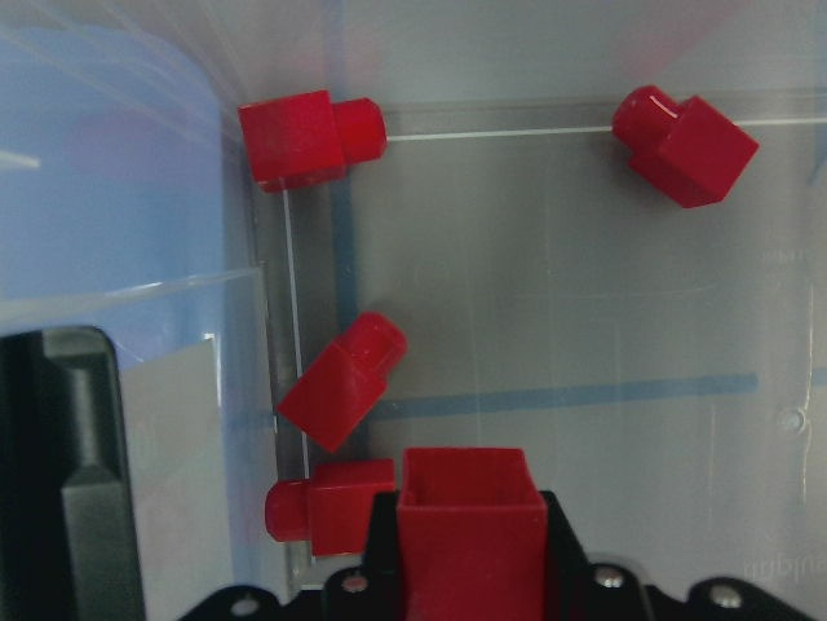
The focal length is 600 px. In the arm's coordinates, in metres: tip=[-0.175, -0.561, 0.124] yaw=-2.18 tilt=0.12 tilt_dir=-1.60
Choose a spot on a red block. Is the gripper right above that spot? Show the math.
Red block: pixel (465, 516)
Going straight down, the gripper lands at: (463, 528)
Gap right in the image ≈ -0.004 m
Gap up in the image ≈ 0.014 m
Image right, in the arm's axes = (cos(yaw), sin(yaw)) = (cos(-2.18), sin(-2.18)) = (-0.572, -0.820)
Image up, in the arm's axes = (-sin(yaw), cos(yaw)) = (0.820, -0.572)
Move = gap right × image right + gap up × image up = -0.004 × (-0.572, -0.820) + 0.014 × (0.820, -0.572) = (0.014, -0.005) m
Target = tip + move = (-0.175, -0.561) + (0.014, -0.005) = (-0.161, -0.566) m
Distance to move = √(0.014² + (-0.005)²) = 0.015 m
Lined up (within 0.02 m)? 0.015 < 0.02, so yes
